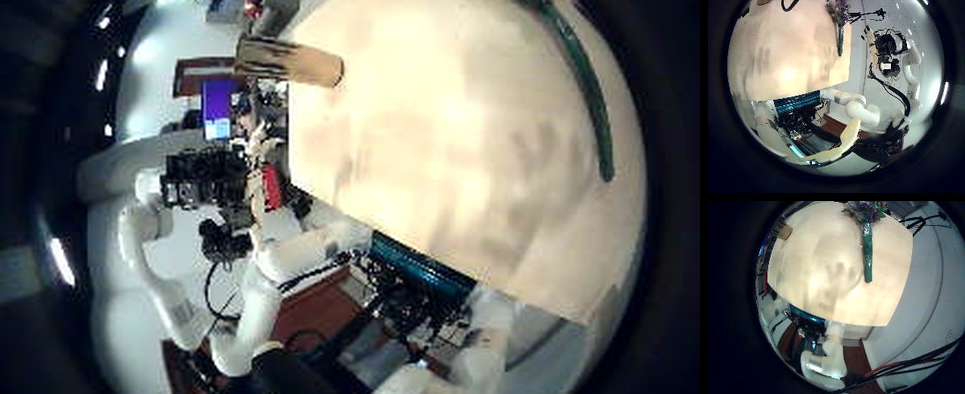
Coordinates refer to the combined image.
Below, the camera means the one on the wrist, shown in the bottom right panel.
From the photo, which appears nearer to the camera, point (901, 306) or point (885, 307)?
point (885, 307)

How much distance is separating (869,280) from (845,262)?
13.5 centimetres

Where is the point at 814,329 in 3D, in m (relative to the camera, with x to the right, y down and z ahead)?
(-0.401, 0.361, 0.340)

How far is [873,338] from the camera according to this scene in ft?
3.259

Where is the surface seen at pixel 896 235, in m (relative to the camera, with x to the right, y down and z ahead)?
(0.217, -0.326, 0.277)

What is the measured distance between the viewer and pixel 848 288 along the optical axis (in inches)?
10.77

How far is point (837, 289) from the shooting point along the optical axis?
10.37 inches

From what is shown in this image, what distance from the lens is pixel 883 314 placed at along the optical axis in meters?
0.347

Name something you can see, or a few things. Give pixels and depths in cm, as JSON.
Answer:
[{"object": "bouquet", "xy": [867, 241], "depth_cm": 19.9}]

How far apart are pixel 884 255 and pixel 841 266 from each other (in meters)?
0.221

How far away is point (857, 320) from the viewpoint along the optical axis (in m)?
0.313

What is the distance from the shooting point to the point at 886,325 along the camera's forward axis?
0.379 metres

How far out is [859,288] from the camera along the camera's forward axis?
0.284 m

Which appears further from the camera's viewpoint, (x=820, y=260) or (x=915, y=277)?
(x=915, y=277)

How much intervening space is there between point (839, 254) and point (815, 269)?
13.0 centimetres

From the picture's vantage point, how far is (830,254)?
0.230m

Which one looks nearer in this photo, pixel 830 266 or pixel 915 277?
pixel 830 266

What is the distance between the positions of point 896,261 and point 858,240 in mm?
241
